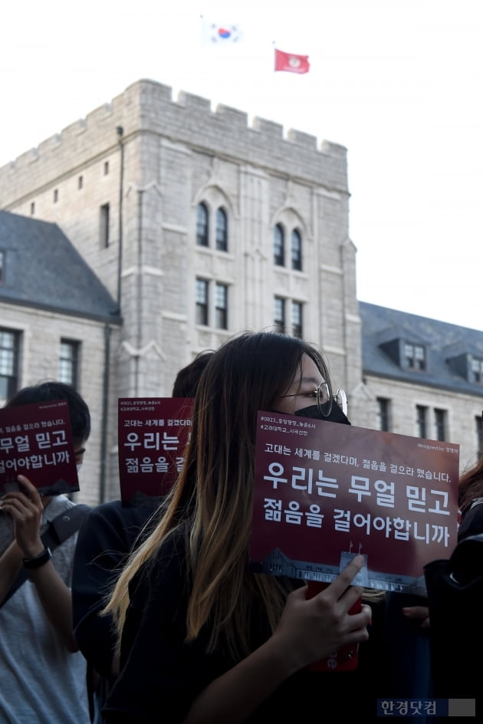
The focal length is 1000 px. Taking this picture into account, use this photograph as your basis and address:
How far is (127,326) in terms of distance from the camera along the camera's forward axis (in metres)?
29.2

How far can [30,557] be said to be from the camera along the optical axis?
3971 mm

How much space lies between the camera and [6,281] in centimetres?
2844

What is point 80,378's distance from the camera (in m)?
28.4

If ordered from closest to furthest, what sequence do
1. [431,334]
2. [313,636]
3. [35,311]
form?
[313,636]
[35,311]
[431,334]

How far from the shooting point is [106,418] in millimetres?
28594

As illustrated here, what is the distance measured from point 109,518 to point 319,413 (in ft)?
4.38

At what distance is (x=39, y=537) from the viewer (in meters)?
4.12

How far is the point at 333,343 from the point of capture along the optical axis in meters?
33.7

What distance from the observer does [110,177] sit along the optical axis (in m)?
31.3

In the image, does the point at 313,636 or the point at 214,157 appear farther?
the point at 214,157

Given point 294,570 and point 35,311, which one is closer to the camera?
point 294,570

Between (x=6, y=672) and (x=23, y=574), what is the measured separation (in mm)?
397

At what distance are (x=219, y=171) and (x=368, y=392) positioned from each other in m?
8.84

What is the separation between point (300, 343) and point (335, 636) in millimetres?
867

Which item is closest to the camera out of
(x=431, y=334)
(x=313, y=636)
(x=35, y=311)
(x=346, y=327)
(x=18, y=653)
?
(x=313, y=636)

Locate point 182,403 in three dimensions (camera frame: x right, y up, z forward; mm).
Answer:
(-220, -157, 3766)

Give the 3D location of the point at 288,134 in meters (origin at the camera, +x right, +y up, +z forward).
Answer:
(1.62, 7.80, 34.50)

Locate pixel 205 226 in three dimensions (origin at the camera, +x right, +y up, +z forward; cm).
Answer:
(-115, 427, 3170)

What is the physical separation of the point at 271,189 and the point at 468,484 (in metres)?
31.0

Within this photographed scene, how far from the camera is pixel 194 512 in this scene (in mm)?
2508

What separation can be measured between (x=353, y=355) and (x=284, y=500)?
31984 mm

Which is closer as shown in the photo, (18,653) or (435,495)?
(435,495)
